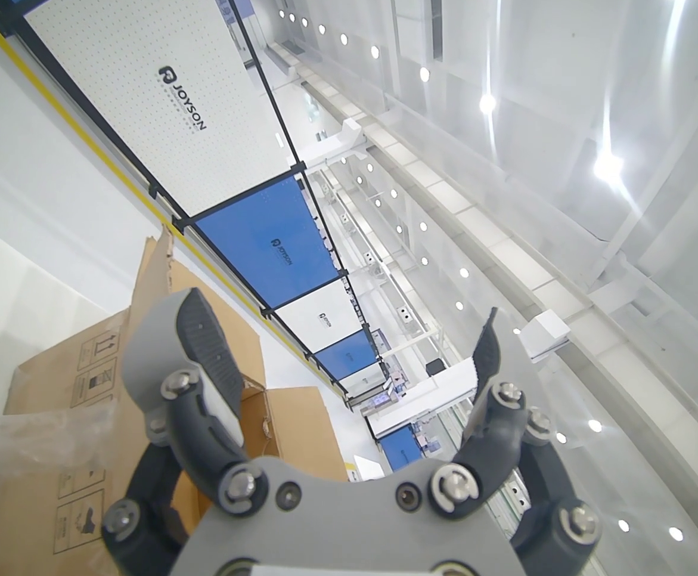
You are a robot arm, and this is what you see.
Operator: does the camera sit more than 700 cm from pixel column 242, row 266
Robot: No
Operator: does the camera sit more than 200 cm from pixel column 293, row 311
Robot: Yes
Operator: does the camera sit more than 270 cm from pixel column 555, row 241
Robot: Yes
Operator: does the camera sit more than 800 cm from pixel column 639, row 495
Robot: No
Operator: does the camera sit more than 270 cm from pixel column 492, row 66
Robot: Yes
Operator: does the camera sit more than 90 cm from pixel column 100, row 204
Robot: Yes
